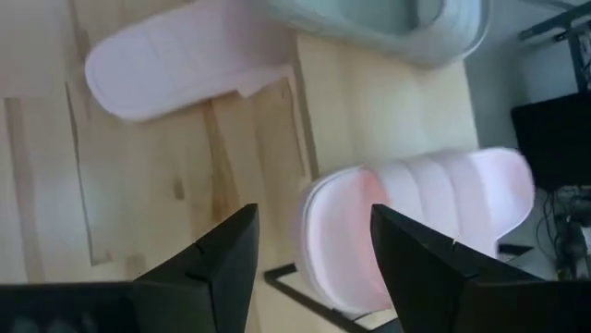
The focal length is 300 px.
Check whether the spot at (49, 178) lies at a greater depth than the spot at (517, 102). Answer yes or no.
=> No.
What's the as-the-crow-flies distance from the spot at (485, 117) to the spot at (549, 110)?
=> The distance is about 40.0 centimetres.
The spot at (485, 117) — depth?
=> Around 206.8 centimetres.
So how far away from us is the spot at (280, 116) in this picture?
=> Estimated at 37.1 centimetres.
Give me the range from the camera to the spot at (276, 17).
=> Around 19.5 centimetres.
